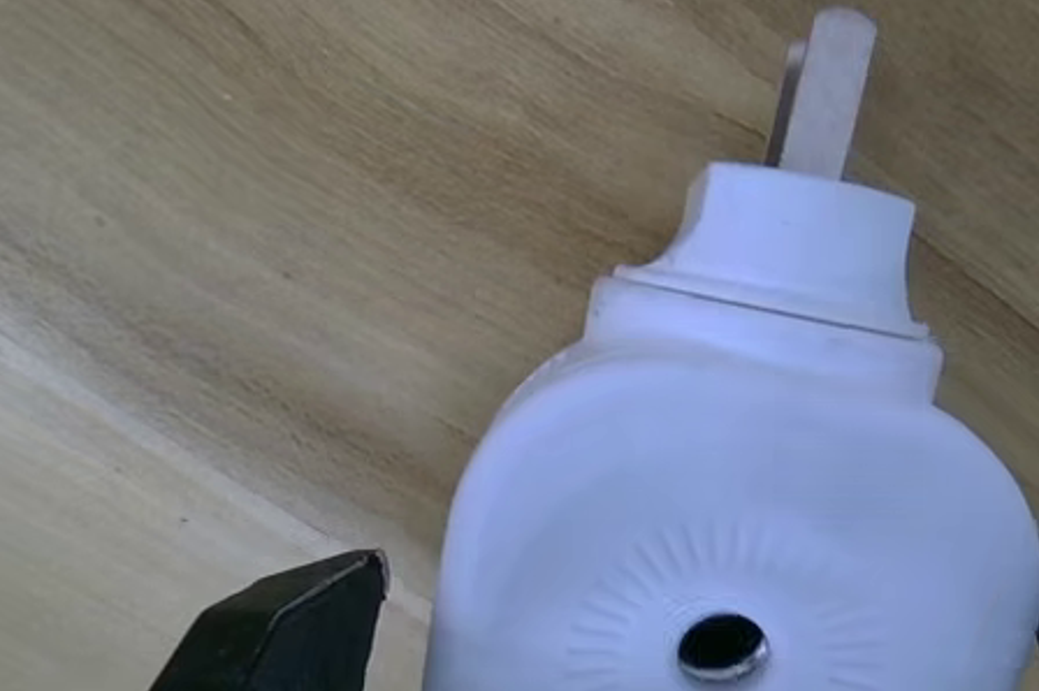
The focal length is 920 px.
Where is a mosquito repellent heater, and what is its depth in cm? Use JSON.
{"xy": [731, 645], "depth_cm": 8.8}
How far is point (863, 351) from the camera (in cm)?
8.4
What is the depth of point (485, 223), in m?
0.11
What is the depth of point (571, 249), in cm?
11.4
